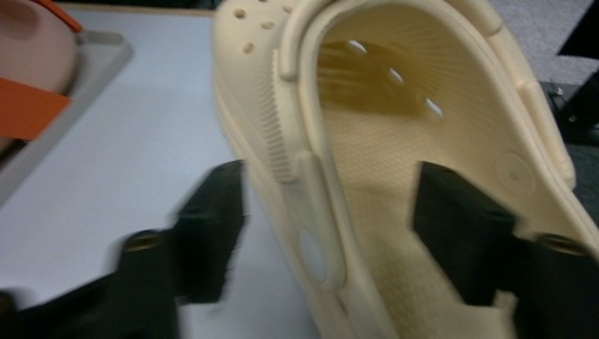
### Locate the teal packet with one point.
I can't answer that: there isn't a teal packet in the photo.

### Any cream clog in view?
yes

### Can you tell how far point (198,290) is from the camera? Tell me briefly.
About 70 millimeters.

